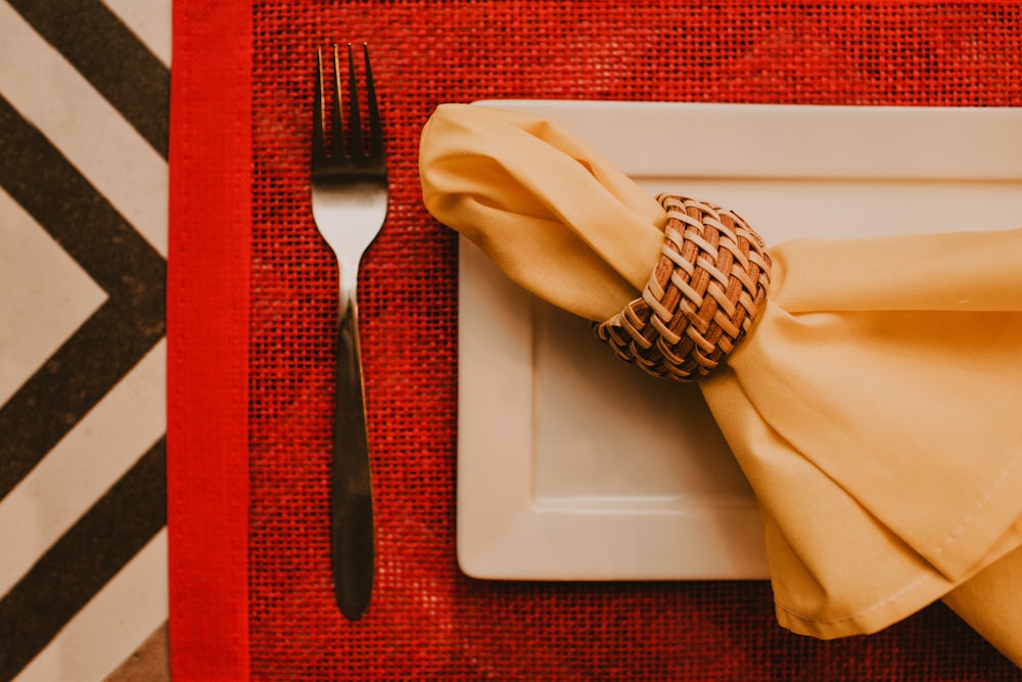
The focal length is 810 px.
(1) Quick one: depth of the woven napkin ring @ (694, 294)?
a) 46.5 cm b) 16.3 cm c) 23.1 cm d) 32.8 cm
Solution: c
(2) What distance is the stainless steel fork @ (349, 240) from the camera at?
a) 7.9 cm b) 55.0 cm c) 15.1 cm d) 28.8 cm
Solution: d
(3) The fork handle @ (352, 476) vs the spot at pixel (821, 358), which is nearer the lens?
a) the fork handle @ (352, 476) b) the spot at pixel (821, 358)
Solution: b
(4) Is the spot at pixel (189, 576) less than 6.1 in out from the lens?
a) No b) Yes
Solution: a
